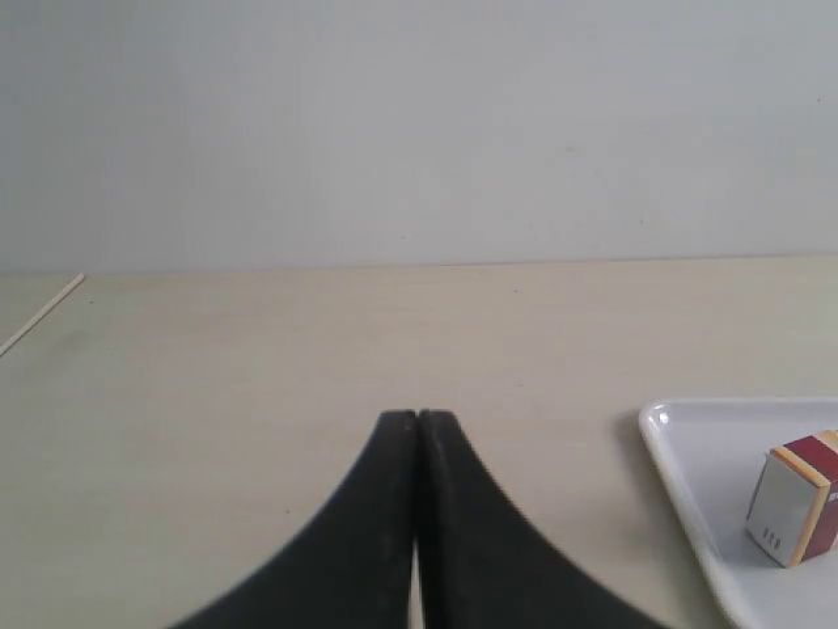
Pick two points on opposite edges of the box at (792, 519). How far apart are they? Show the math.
Actual size ≈ 6.3 cm
Edges: (792, 442), (792, 566)
Size in pixels = 566 - 442 = 124 px
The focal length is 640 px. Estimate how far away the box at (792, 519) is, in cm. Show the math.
Depth = focal length * actual size / size in pixels = 640 * 6.3 / 124 = 32.5 cm
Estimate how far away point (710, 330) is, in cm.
55.9
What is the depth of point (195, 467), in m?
0.426
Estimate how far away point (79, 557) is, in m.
0.364
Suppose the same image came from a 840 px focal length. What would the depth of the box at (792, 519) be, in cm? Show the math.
Depth = focal length * actual size / size in pixels = 840 * 6.3 / 124 = 42.7 cm
